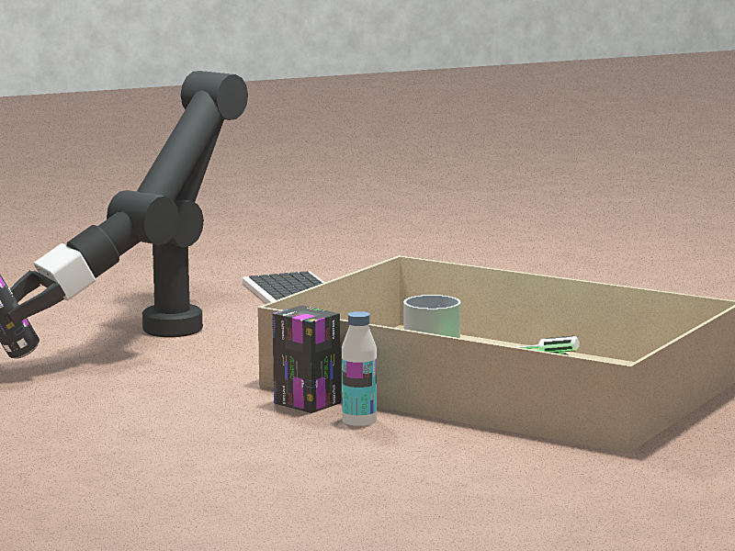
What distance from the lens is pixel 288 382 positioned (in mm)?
2658

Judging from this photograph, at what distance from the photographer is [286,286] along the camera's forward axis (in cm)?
330.8

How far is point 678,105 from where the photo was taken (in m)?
5.570

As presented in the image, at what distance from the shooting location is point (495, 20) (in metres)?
6.500

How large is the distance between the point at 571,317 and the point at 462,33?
11.980 feet

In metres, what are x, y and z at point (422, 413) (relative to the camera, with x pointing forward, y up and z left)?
(2.628, -0.195, -0.077)

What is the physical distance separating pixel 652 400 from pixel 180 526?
689 mm

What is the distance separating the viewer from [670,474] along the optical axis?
238.3 cm

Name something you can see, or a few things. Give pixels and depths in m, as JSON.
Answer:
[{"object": "box", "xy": [306, 358], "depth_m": 2.626}, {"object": "screwdriver", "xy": [556, 344], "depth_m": 2.799}]

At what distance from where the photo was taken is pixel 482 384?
2.563 m

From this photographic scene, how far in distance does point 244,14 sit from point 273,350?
358.1cm

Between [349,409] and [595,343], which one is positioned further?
[595,343]

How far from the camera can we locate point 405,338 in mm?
2617

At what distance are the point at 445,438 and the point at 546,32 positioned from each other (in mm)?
4242

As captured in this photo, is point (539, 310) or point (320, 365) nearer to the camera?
point (320, 365)

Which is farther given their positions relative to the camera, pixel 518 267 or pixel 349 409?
pixel 518 267

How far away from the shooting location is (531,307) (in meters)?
2.954

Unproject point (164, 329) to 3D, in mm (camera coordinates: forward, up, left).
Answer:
(3034, -88, 330)
